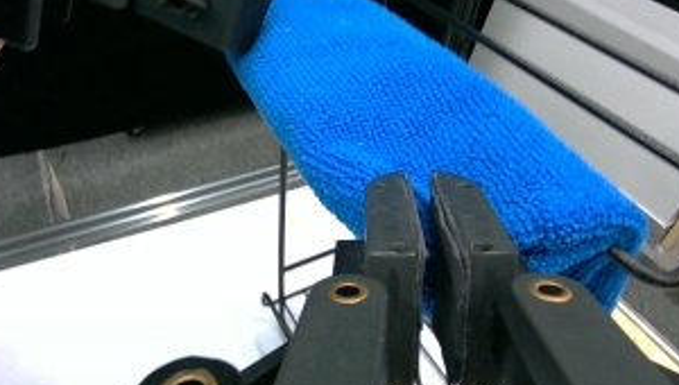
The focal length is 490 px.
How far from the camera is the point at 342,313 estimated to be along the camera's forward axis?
0.07 meters

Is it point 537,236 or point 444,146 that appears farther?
point 444,146

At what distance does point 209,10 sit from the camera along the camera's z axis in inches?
6.51

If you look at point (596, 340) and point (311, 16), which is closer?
point (596, 340)

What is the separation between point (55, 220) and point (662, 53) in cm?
158.8

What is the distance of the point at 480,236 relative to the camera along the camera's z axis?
76 millimetres

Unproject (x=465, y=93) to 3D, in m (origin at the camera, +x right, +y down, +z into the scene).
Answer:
(0.034, -0.027, 0.131)

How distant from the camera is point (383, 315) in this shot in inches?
2.53

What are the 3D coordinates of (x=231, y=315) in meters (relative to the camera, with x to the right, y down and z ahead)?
(-0.084, 0.097, 0.399)

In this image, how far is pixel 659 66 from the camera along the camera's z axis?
3.921ft

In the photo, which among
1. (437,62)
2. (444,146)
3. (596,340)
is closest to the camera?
(596,340)

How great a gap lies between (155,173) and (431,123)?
4.621 feet

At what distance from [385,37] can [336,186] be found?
0.07 m

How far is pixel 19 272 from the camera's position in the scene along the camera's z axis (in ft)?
1.34

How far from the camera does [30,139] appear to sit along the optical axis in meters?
1.32

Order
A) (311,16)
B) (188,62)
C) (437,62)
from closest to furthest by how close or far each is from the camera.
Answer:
(437,62), (311,16), (188,62)

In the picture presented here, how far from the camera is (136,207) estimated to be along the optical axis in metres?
1.32

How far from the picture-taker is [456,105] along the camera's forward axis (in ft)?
0.41

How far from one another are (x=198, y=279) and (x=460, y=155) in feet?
1.17

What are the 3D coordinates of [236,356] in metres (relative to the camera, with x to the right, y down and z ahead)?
(-0.075, 0.121, 0.373)

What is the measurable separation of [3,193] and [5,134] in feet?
0.50

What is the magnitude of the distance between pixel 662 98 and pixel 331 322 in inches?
57.14

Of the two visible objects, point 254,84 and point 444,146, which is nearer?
point 444,146
